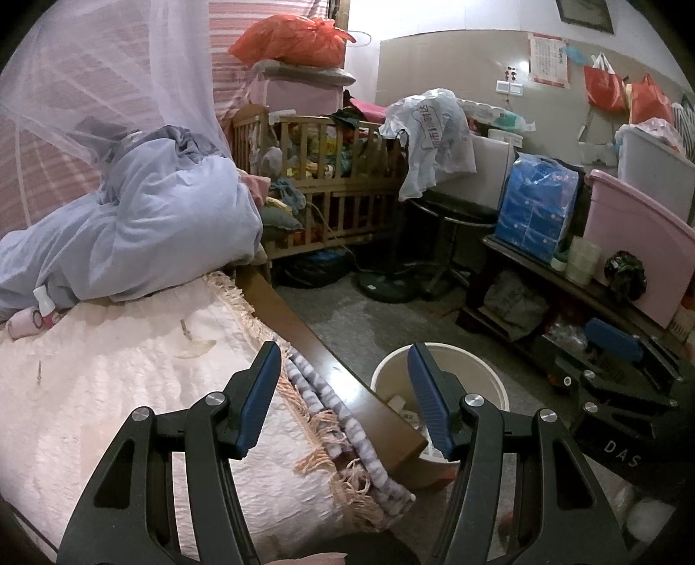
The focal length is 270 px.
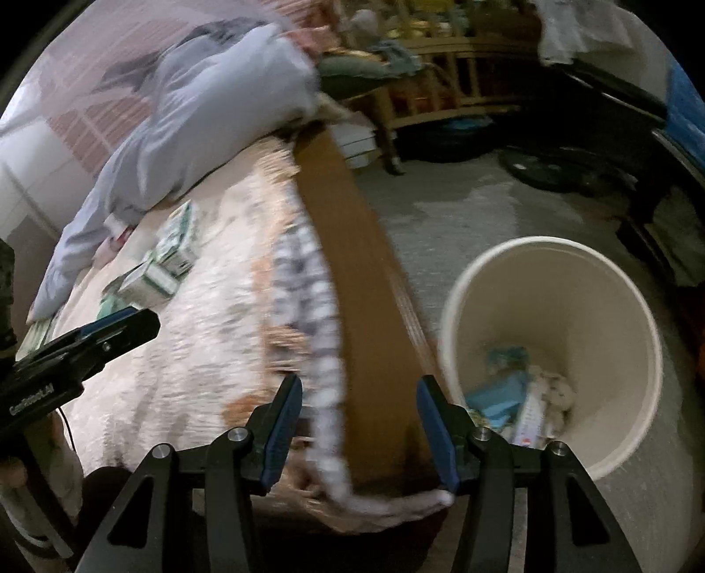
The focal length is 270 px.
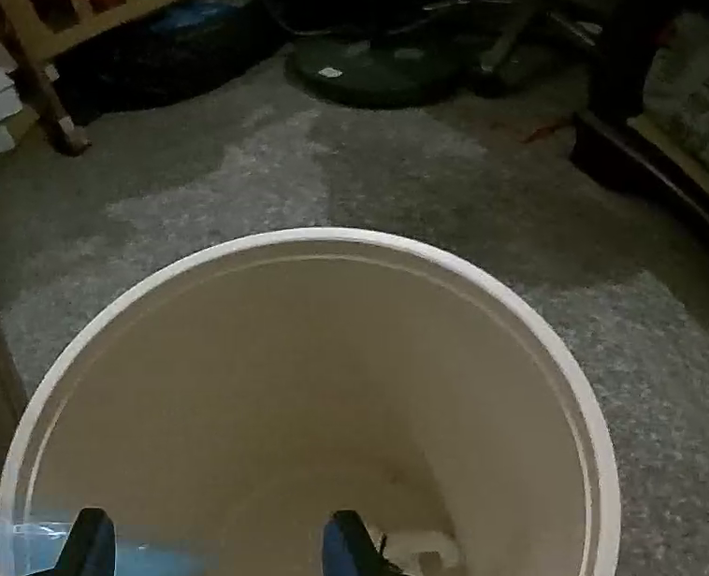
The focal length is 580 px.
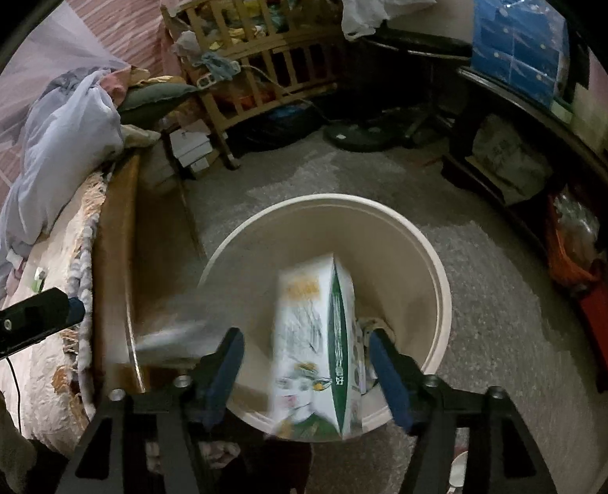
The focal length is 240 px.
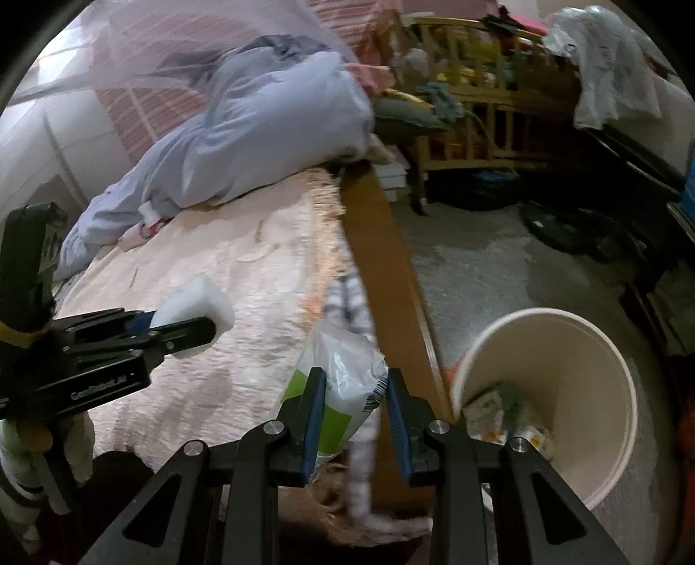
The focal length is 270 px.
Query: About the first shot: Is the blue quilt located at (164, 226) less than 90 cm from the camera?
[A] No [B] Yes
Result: [B]
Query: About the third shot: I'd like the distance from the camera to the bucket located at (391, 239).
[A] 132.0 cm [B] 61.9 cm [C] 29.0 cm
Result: [C]
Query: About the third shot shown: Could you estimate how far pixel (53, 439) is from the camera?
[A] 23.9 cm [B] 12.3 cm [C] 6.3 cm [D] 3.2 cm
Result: [A]
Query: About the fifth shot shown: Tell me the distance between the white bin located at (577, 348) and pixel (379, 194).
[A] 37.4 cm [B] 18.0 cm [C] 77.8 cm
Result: [A]
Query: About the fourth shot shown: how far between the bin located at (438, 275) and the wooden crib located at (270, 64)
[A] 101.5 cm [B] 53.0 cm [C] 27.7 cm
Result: [A]
